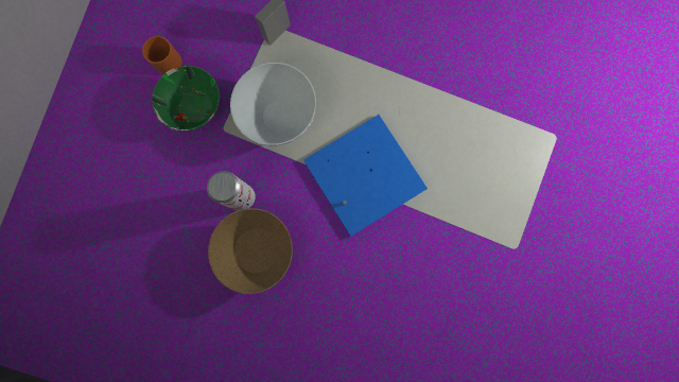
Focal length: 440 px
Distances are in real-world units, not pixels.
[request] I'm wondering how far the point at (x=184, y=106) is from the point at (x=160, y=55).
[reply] 11.9 cm
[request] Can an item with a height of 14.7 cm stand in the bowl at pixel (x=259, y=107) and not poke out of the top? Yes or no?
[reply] no
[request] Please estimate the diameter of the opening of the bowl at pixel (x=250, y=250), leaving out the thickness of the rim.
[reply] 14.4 cm
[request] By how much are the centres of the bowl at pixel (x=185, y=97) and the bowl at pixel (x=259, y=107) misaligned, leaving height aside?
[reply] 16.7 cm
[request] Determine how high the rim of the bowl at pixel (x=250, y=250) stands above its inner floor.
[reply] 5.3 cm
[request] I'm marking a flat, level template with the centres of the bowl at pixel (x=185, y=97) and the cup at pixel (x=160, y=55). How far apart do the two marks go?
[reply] 11.0 cm
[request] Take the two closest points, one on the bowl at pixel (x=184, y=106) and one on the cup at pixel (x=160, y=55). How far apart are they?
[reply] 2.1 cm
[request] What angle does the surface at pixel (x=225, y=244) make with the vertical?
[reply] 34 deg
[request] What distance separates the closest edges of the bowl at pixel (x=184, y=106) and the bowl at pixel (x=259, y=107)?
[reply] 3.1 cm
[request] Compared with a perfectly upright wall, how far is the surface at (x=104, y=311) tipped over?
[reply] 90 deg
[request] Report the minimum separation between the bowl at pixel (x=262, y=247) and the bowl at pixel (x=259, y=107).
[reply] 11.4 cm
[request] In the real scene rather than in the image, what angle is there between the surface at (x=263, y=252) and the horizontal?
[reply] 0 deg
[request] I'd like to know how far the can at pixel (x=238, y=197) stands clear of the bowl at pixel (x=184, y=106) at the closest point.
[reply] 11.4 cm
